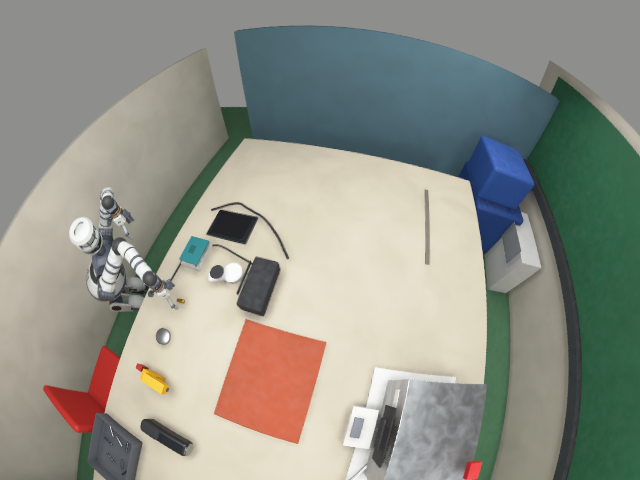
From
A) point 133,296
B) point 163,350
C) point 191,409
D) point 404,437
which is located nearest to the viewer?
point 404,437

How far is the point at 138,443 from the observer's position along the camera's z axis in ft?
2.14

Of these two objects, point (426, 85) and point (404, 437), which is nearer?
point (404, 437)

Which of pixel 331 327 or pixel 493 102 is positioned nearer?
pixel 331 327

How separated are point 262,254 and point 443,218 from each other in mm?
1144

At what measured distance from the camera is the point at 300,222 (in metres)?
1.41

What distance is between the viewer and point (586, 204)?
97.5 cm

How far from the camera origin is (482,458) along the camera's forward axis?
3.589 ft

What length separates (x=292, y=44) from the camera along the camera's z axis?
161.4 centimetres

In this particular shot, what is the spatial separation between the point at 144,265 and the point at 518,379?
270.9 cm

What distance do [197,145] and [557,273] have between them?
12.689 ft

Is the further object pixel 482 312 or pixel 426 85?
pixel 426 85

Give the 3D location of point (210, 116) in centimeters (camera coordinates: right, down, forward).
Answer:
(-139.1, -156.9, 260.8)

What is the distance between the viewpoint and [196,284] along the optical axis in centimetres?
118.9

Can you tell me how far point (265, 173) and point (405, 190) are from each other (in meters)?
0.98

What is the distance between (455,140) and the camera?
1984mm

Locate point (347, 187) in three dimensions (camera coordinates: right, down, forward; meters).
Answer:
(0.180, -0.345, 1.568)

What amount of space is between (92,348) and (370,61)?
3.56 meters

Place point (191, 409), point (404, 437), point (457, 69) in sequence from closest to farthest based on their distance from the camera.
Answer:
point (404, 437)
point (191, 409)
point (457, 69)

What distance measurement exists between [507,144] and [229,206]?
2553 millimetres

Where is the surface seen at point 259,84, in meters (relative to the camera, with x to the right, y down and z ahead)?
(-0.596, -1.532, 2.014)

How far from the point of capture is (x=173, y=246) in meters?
1.32

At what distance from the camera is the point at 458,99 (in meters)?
1.64
